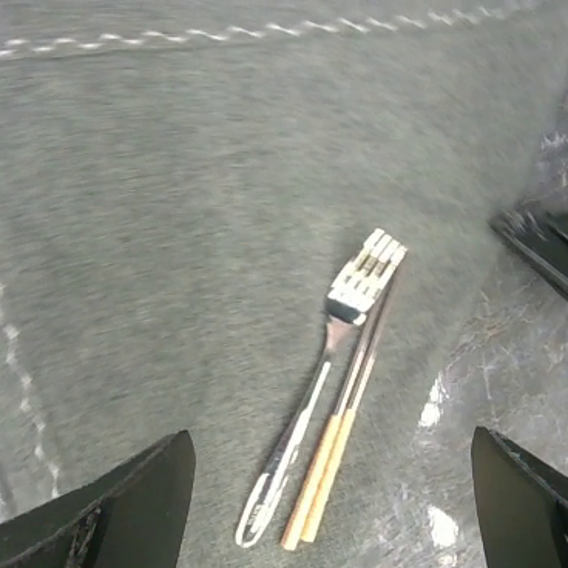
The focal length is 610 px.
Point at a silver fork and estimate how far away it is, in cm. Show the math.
Position in the image: (365, 277)
Endpoints: (236, 531), (386, 233)
Size in pixels = √((386 − 236)² + (531 − 233)²) = 334 px
Real size ≈ 19.8 cm
Depth = focal length × real size / size in pixels = 610 × 19.8 / 334 = 36.2 cm
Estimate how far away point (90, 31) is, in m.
0.297
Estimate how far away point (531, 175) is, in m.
0.432
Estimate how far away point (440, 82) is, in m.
0.395
